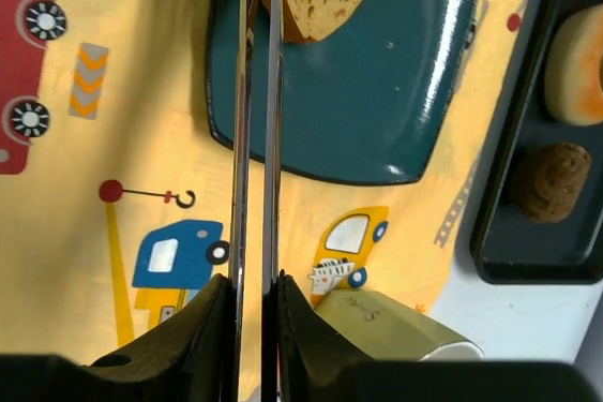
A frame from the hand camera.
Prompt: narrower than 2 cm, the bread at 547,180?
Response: no

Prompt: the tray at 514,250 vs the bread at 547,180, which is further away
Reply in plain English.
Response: Comparing the tray at 514,250 with the bread at 547,180, the object at greater depth is the tray.

